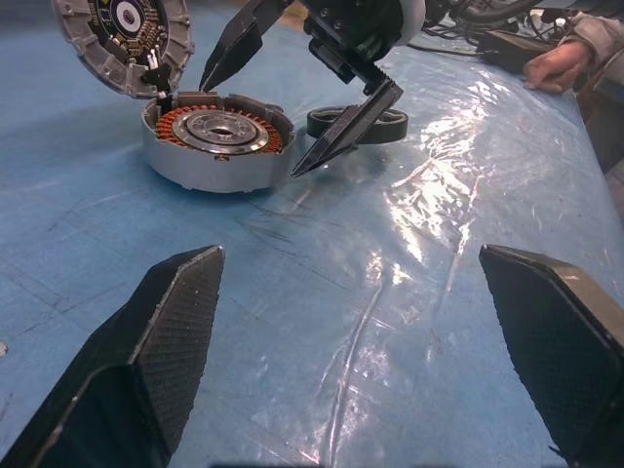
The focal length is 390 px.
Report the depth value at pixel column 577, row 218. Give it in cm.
Estimated at 32.4 cm.

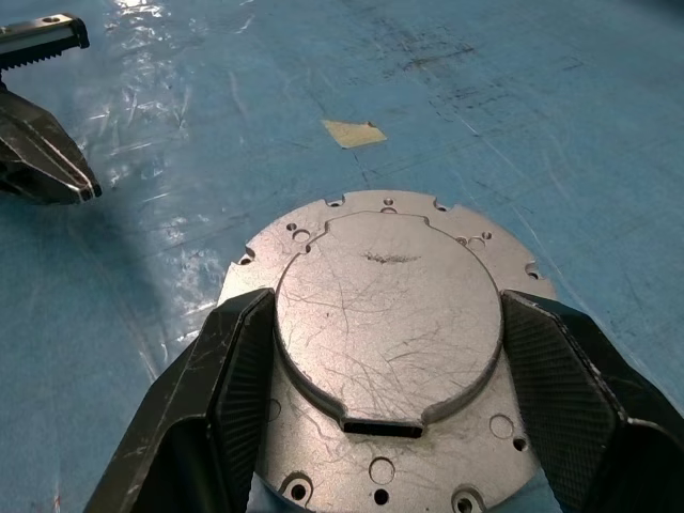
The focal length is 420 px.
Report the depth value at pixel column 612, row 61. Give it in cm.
Estimated at 27.6 cm.

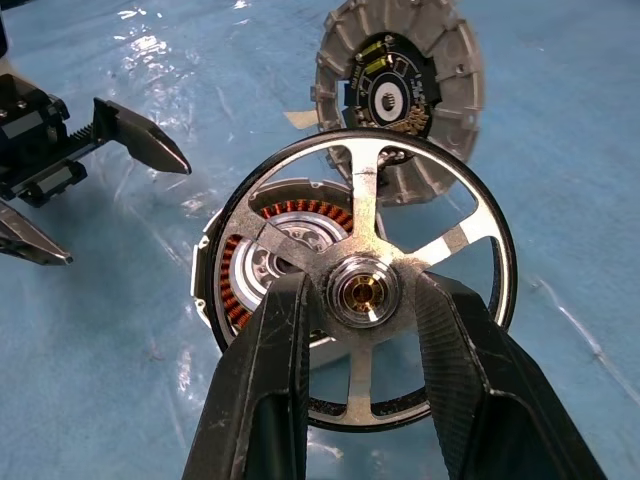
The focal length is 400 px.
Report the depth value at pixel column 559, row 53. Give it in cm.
Estimated at 29.8 cm.

